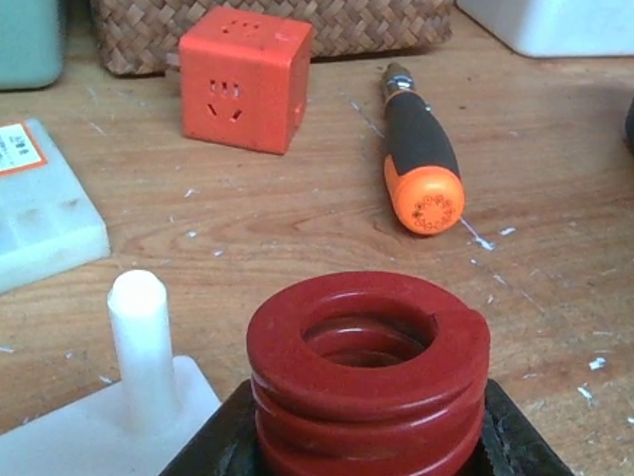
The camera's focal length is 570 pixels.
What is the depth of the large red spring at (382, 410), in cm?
7.3
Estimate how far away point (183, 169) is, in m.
0.300
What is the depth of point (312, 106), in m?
0.373
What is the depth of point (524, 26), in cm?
48.4
